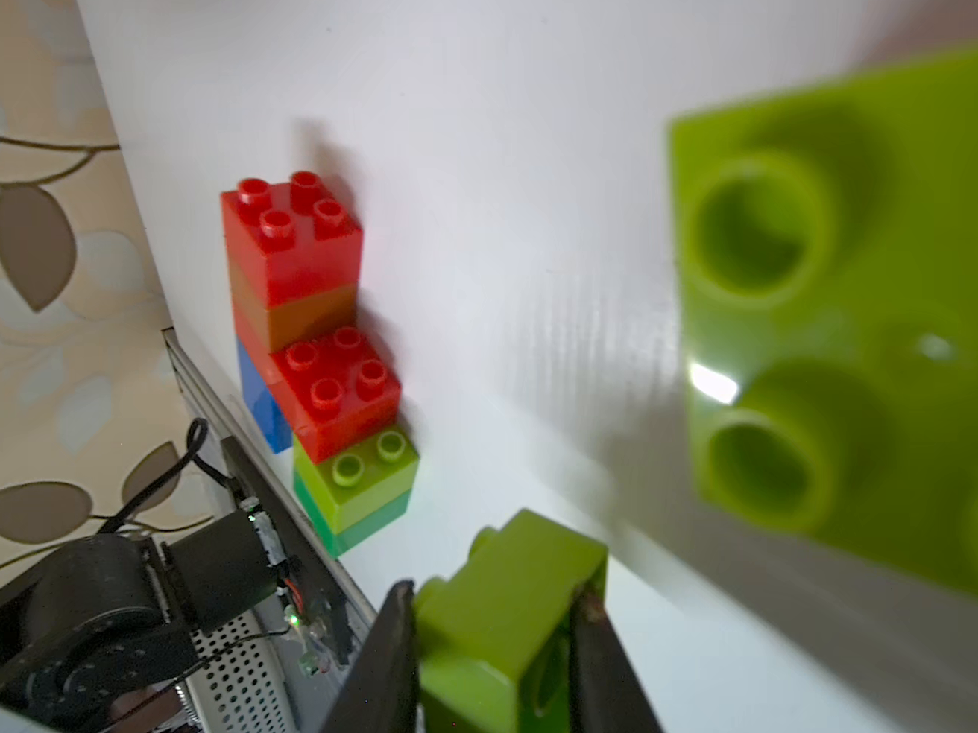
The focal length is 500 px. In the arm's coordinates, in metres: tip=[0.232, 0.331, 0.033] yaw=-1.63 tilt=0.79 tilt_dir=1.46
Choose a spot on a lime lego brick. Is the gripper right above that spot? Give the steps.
Lime lego brick: pixel (500, 638)
Where the gripper would land: (492, 619)
Offset right in the image ~ 0.008 m
Offset up in the image ~ 0.007 m, ignoring height (the point only appears below the landing spot because of the viewpoint)
Image right, in the arm's axes = (cos(yaw), sin(yaw)) = (cos(-1.63), sin(-1.63)) = (-0.059, -0.998)
Image up, in the arm's axes = (-sin(yaw), cos(yaw)) = (0.998, -0.059)
Move = offset right * image right + offset up * image up = 0.008 * (-0.059, -0.998) + 0.007 * (0.998, -0.059) = (0.007, -0.008) m
New position = tip + move = (0.232, 0.331) + (0.007, -0.008) = (0.239, 0.323) m
Distance to move = sqrt(0.007**2 + (-0.008)**2) = 0.011 m
Lined up (within 0.02 m)? 0.011 < 0.02, so yes
